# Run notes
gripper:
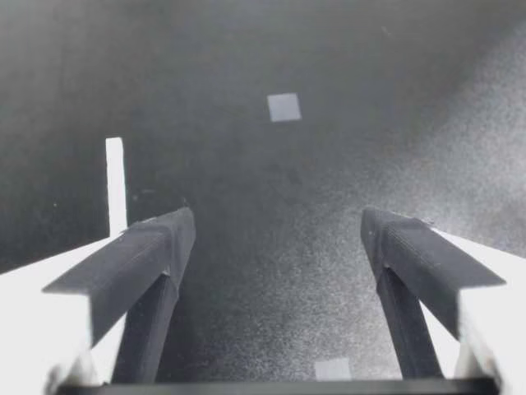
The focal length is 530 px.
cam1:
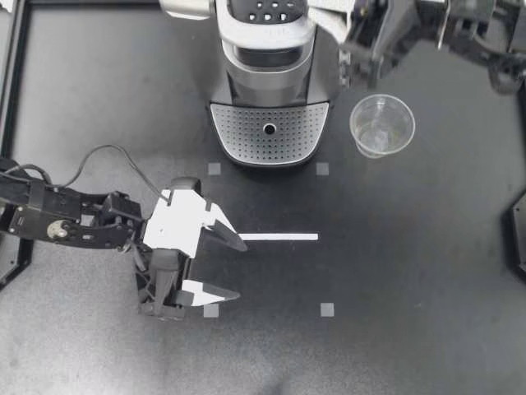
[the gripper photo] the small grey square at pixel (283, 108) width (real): 2.0 cm
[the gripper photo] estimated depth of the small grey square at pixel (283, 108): 32.6 cm
